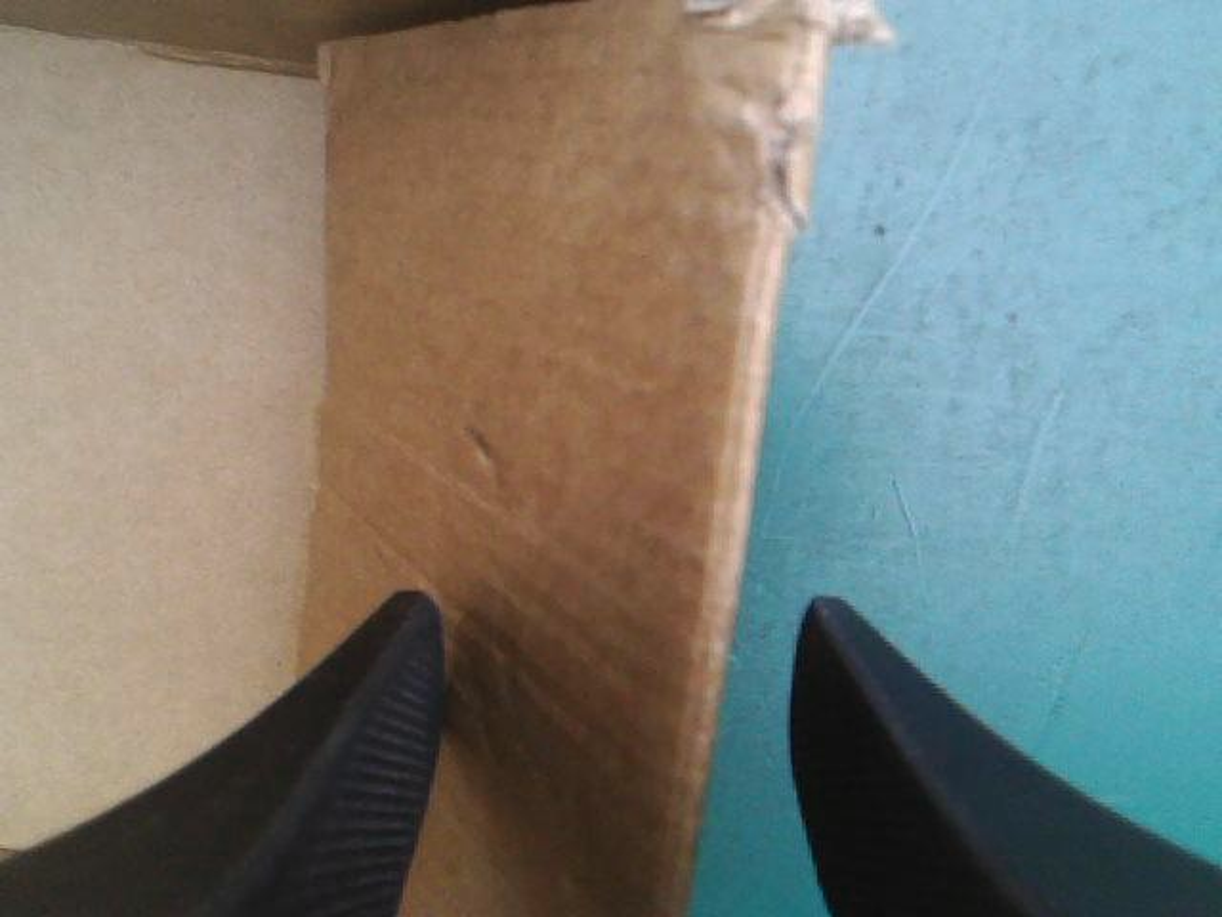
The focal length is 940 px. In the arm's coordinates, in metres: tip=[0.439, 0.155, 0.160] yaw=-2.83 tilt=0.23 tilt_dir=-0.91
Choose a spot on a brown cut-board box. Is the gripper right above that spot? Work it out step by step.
Brown cut-board box: pixel (566, 182)
Going straight down, the gripper lands at: (619, 661)
Error right in the image ≈ -0.007 m
Error up in the image ≈ 0.059 m
Image right, in the arm's axes = (cos(yaw), sin(yaw)) = (cos(-2.83), sin(-2.83)) = (-0.952, -0.307)
Image up, in the arm's axes = (-sin(yaw), cos(yaw)) = (0.307, -0.952)
Move = error right * image right + error up * image up = -0.007 * (-0.952, -0.307) + 0.059 * (0.307, -0.952) = (0.025, -0.054) m
Target = tip + move = (0.439, 0.155) + (0.025, -0.054) = (0.464, 0.101) m
Distance to move = sqrt(0.025^2 + (-0.054)^2) = 0.060 m
Lined up (within 0.02 m)? 0.060 >= 0.02, so no
